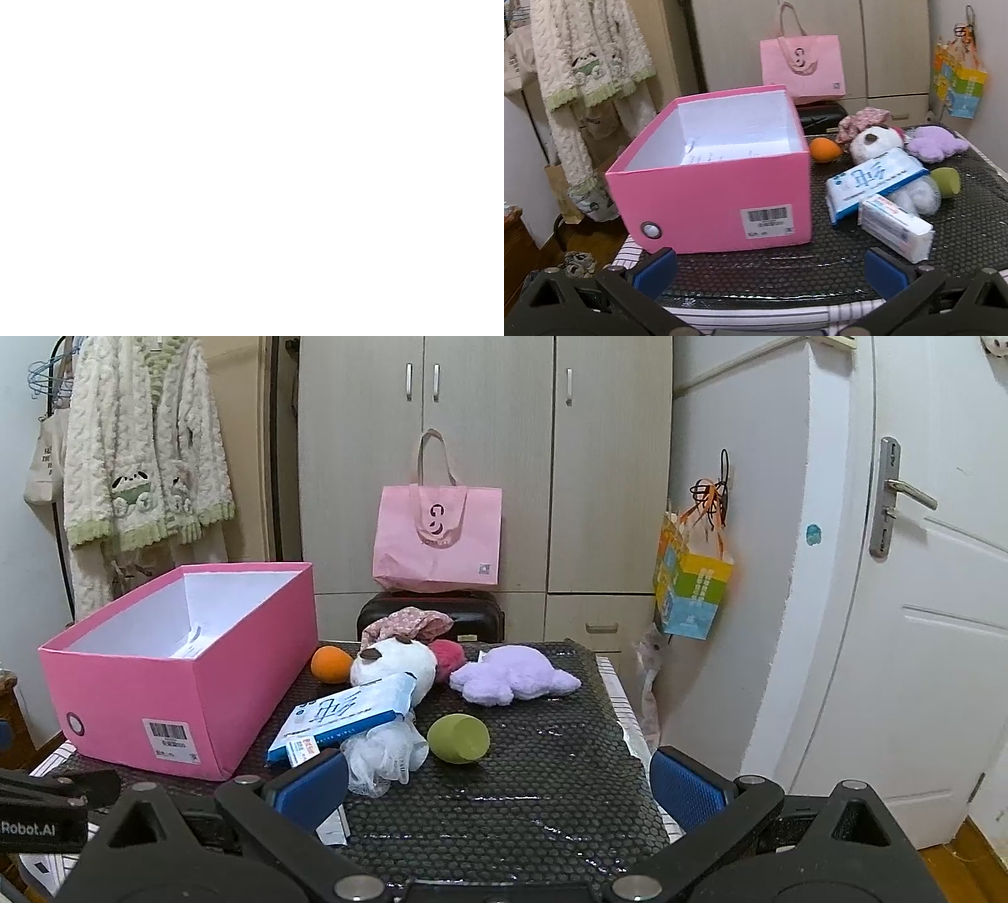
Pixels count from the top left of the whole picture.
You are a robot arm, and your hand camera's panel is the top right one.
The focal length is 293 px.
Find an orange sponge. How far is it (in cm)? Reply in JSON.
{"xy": [825, 150], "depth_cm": 44.1}
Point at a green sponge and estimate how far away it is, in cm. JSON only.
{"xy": [946, 181], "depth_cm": 31.8}
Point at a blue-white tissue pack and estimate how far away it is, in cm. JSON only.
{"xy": [874, 179], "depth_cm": 33.4}
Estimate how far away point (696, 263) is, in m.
0.301
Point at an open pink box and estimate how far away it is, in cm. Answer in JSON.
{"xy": [717, 195], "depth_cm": 27.4}
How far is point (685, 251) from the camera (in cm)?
31.4
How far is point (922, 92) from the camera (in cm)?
123.1
